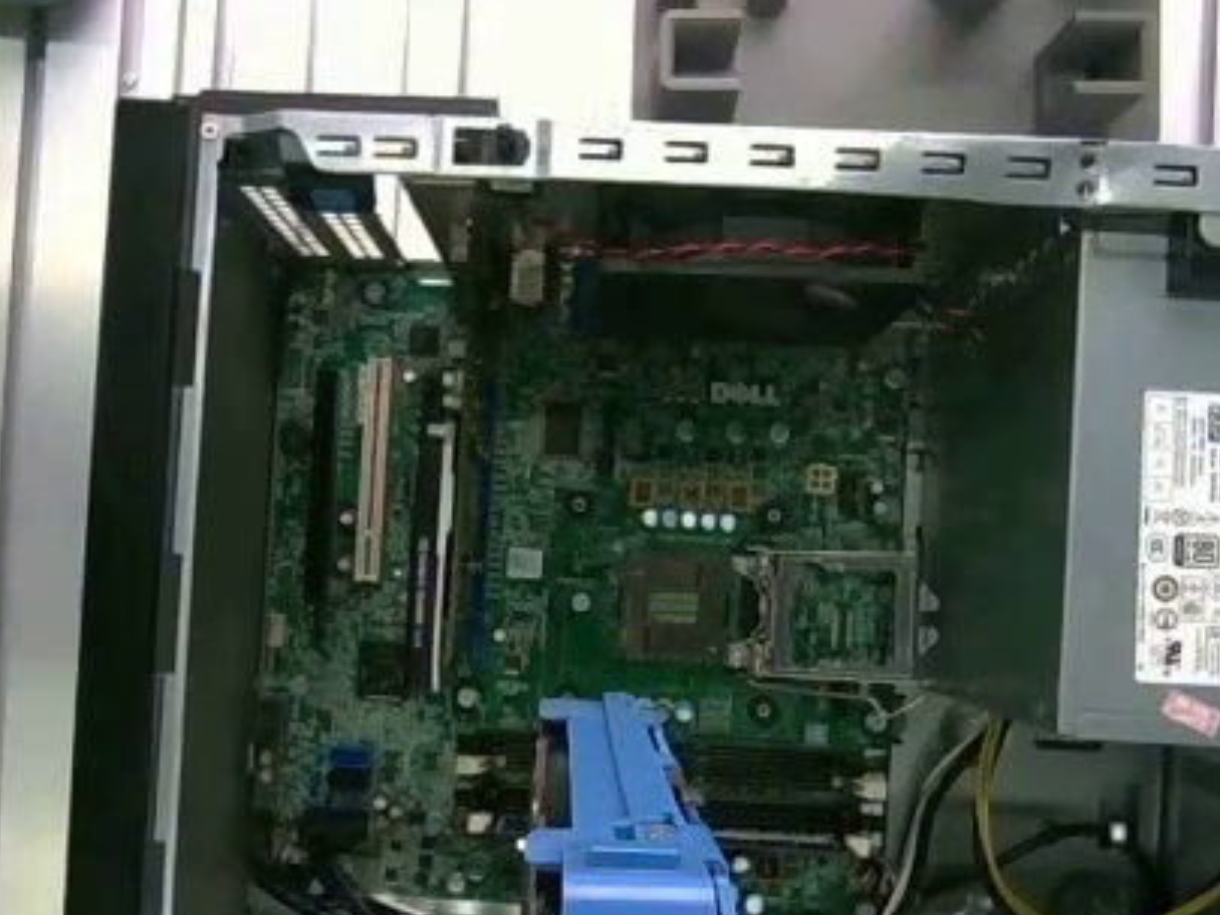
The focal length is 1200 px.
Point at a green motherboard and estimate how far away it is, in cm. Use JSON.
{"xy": [531, 510], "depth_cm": 46.4}
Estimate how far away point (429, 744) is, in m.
0.463
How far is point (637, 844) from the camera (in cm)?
15.4
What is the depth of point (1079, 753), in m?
0.462
